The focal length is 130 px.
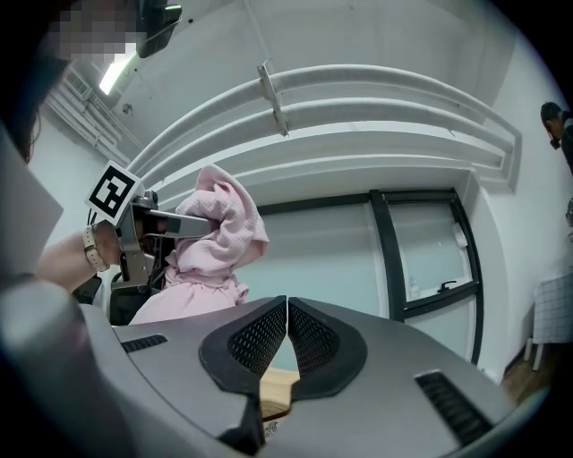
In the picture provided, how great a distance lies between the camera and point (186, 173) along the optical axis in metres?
1.010

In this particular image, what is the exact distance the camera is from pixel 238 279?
3.433 ft

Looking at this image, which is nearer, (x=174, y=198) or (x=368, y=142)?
(x=368, y=142)

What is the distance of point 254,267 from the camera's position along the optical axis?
104.8 cm

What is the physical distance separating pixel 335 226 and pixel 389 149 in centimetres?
72.9

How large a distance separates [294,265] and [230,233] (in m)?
0.860

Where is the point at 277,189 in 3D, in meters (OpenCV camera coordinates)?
(-0.064, -0.293, 0.951)

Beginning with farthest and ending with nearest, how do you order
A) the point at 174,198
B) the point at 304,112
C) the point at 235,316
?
the point at 174,198
the point at 304,112
the point at 235,316

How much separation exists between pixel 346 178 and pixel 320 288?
77.6 centimetres

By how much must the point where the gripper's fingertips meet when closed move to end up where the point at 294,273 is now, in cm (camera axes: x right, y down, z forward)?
(6.0, 26.7, 85.6)

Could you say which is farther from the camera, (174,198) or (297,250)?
(174,198)

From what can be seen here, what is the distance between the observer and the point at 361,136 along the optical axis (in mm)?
744

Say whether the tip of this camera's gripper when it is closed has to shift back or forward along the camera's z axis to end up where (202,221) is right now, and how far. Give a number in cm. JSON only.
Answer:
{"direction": "forward", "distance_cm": 6.2}

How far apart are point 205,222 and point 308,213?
3.217ft

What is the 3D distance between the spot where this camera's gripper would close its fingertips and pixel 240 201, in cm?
13.7

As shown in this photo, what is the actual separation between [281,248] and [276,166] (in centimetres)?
61.4

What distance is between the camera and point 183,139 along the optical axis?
2.357 feet

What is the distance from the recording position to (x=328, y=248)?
967mm

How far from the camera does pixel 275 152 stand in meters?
0.891

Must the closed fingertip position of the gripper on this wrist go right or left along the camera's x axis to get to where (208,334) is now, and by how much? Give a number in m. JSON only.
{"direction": "left", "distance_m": 0.034}

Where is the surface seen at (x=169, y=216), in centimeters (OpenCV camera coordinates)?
(-14.5, -1.6, 13.6)

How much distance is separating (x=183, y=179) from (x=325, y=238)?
137.8 centimetres

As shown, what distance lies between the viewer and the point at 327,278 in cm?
89.4

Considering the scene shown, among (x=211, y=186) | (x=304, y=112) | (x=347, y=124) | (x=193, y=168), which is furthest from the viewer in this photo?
(x=193, y=168)

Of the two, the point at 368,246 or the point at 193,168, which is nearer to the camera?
the point at 368,246

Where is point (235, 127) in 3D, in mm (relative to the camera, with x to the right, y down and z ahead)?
(-311, -625, 682)

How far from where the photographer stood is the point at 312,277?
3.024 ft
